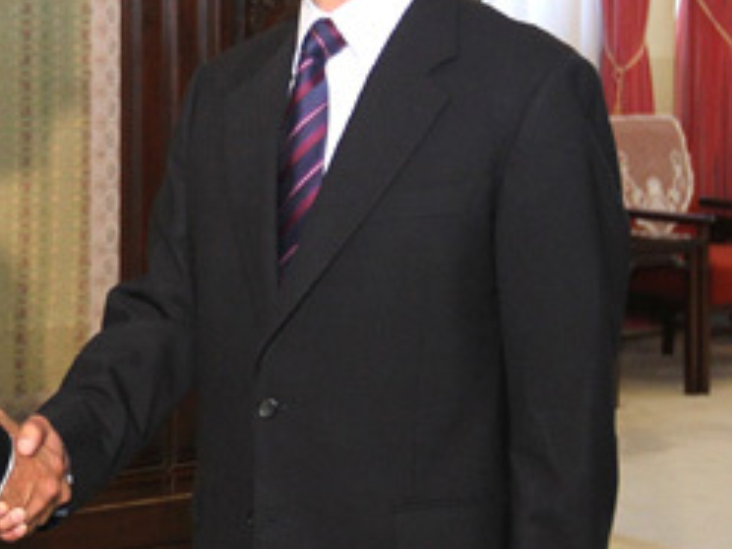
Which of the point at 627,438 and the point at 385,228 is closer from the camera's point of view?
the point at 385,228

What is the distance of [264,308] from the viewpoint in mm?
2314

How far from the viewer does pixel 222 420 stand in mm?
2388

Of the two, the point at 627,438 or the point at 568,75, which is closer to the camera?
the point at 568,75

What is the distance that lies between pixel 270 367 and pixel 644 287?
19.6ft

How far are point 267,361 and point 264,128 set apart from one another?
273mm

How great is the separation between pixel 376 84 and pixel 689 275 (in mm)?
5776

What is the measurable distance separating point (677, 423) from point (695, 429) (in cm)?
10

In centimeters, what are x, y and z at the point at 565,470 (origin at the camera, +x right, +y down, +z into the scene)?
(21, 20, 227)

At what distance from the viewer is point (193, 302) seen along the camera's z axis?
101 inches

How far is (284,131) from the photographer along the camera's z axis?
2.39 meters

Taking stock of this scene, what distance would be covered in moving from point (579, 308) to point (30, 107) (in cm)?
226

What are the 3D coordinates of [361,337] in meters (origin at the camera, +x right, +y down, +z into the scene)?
(-0.01, 0.07, 2.28)

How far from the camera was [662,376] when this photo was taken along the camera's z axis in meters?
8.40

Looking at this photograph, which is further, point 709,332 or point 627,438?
point 709,332

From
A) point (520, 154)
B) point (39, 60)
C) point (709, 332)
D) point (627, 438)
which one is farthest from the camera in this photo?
point (709, 332)

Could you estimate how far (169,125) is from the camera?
4.49m

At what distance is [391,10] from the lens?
92.9 inches

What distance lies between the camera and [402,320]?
7.46 feet

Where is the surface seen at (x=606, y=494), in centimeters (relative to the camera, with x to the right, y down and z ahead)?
(26, 23, 232)

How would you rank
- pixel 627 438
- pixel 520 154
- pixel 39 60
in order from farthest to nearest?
pixel 627 438, pixel 39 60, pixel 520 154

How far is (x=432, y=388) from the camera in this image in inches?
90.0

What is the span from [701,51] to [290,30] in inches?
273
